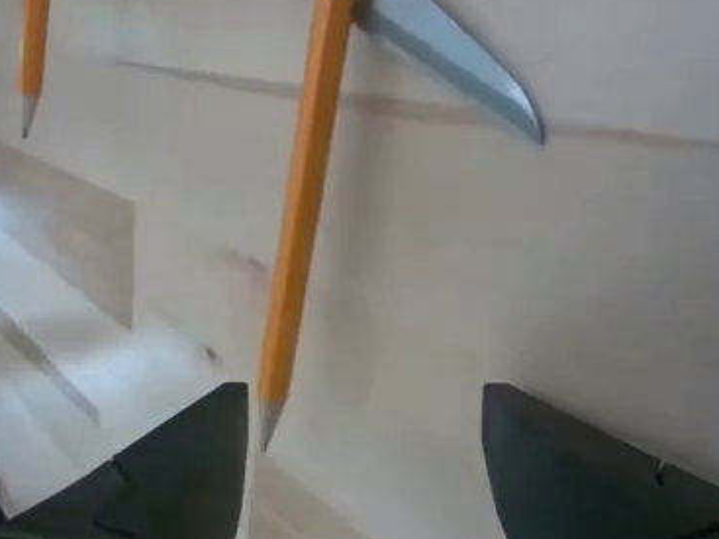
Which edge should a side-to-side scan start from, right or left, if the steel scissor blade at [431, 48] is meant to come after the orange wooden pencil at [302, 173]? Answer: Left.
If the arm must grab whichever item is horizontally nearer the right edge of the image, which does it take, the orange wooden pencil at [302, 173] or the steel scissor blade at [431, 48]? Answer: The steel scissor blade.
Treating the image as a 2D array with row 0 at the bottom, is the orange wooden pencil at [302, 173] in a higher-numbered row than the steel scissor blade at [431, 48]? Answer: No.
